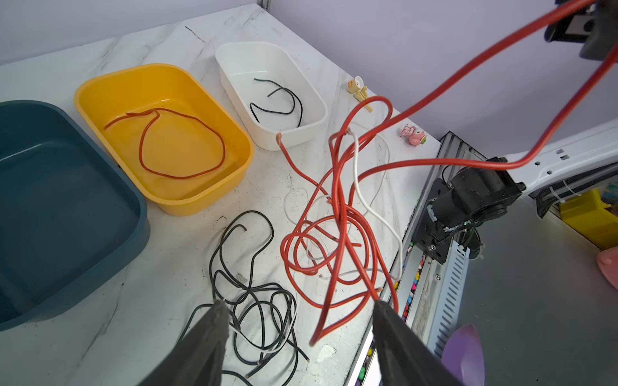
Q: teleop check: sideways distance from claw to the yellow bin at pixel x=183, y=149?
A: Left 20.2 centimetres.
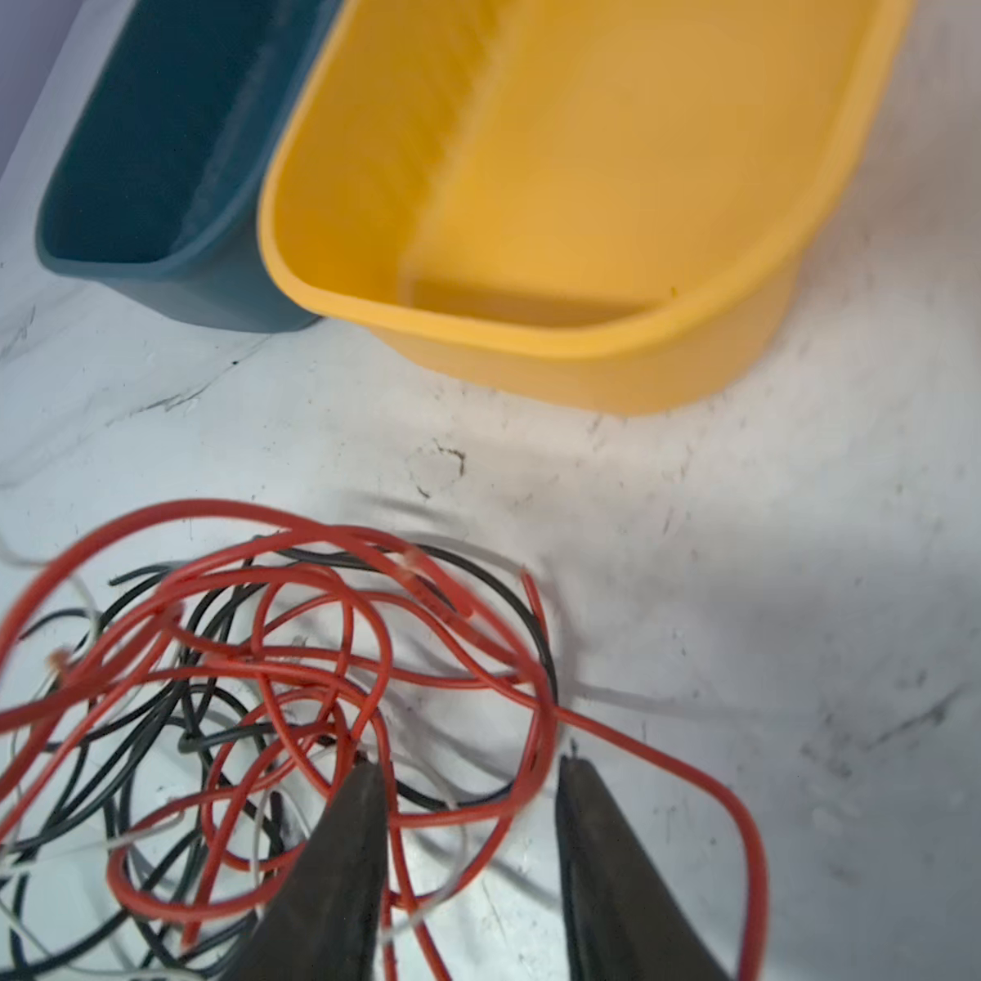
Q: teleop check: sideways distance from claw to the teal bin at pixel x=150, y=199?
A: Left 16.5 centimetres.
